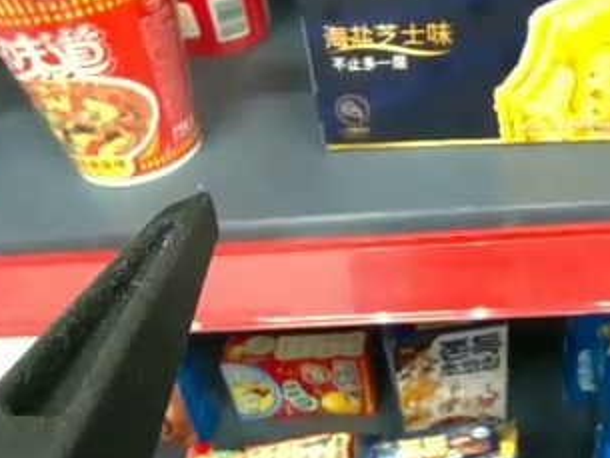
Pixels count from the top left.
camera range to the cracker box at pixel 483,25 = 28.4cm
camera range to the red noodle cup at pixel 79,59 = 30.0cm
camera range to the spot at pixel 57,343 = 9.0cm
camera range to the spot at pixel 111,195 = 34.3cm
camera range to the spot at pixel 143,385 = 9.3cm
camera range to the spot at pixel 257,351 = 65.7cm
